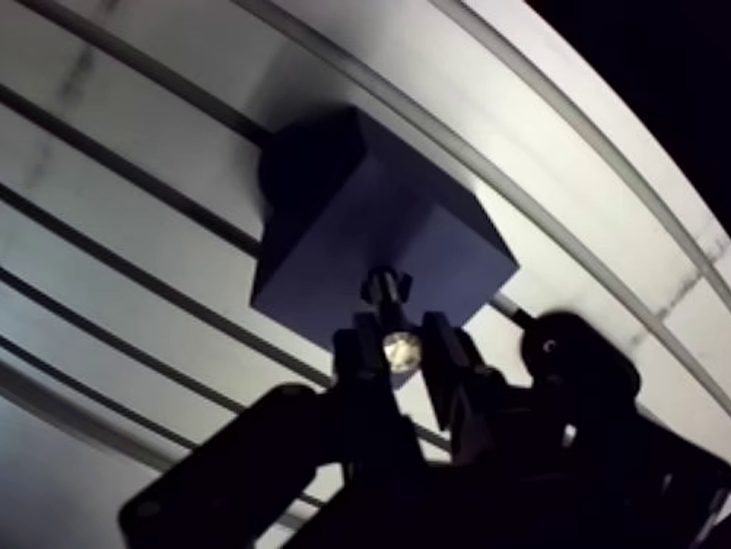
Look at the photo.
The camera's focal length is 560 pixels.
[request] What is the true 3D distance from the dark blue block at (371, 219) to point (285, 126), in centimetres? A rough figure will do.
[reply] 8 cm
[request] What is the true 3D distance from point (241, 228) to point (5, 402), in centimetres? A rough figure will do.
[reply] 20 cm
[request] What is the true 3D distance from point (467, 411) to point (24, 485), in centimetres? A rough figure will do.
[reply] 38 cm
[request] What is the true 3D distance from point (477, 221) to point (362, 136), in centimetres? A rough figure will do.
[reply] 6 cm
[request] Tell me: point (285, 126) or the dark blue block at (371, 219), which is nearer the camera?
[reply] the dark blue block at (371, 219)
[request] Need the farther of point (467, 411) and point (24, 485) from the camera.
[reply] point (24, 485)
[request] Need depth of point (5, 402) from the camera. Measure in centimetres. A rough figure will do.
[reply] 30 cm
